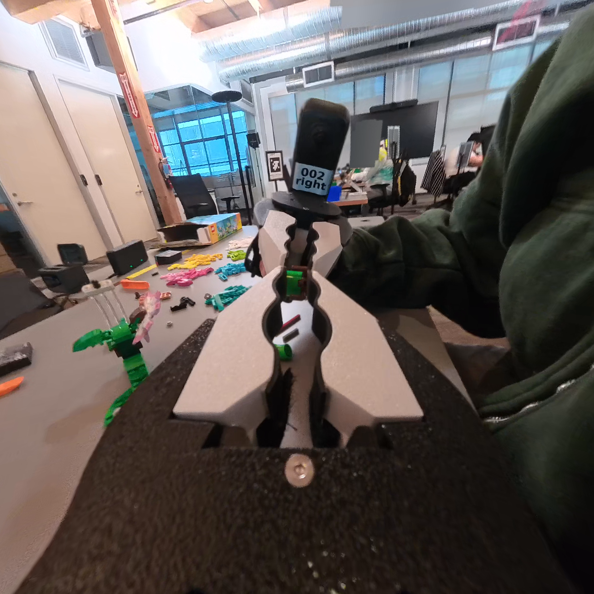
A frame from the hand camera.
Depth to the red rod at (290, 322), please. 0.316 m
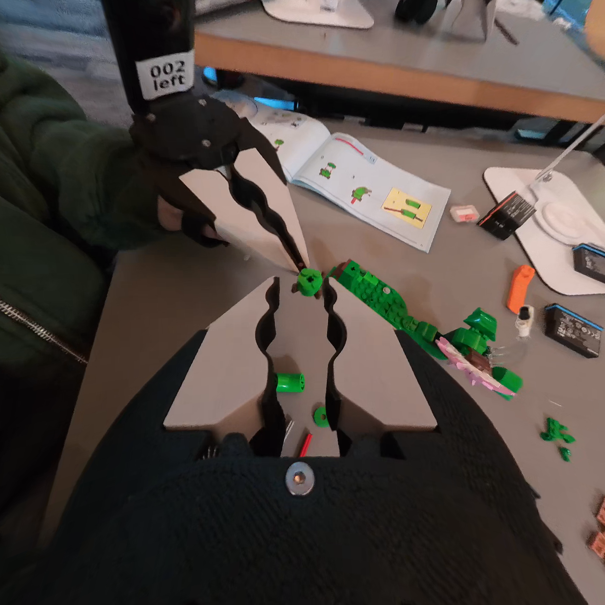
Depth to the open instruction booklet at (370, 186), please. 0.346 m
